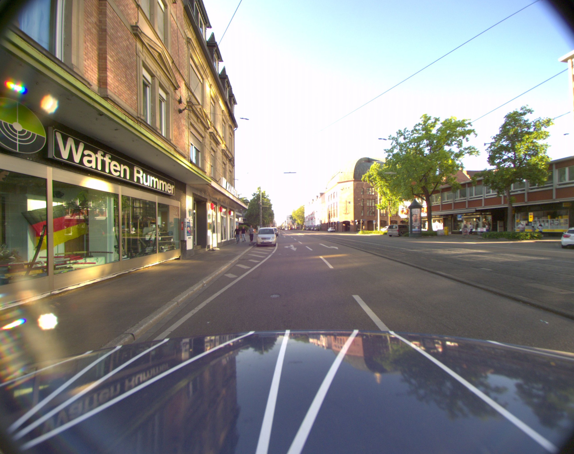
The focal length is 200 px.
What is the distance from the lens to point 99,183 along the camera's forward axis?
5184mm

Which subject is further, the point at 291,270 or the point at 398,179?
the point at 398,179

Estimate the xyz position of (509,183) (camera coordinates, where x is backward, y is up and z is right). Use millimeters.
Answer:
(-21075, 4736, 23111)

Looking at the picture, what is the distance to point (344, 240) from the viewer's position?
21758 millimetres

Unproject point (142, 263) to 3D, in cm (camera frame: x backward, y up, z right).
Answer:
(-672, -112, -485)

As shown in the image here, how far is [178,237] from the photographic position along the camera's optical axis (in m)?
9.21

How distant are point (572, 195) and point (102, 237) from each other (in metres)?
35.7

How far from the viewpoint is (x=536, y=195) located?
2223cm

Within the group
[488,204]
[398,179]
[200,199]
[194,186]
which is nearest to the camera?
[194,186]

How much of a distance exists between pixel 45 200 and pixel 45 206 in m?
1.24

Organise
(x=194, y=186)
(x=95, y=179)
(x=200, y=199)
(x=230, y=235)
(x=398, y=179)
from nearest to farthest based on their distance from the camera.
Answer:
(x=95, y=179) → (x=194, y=186) → (x=200, y=199) → (x=230, y=235) → (x=398, y=179)

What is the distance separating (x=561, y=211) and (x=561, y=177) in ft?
26.2

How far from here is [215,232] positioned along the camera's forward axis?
15.0 metres

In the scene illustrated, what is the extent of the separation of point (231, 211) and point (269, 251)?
24.9ft

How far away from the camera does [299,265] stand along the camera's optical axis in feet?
29.0

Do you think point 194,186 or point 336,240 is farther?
point 336,240

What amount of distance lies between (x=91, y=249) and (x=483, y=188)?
39.4 metres

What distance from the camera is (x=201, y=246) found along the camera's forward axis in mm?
12879

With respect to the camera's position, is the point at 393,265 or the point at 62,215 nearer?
the point at 62,215

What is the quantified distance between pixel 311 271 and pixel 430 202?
32.3m

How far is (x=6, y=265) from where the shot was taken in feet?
13.5

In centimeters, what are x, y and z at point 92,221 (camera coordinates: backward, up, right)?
(-546, 22, -530)

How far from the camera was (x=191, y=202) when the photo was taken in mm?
10681
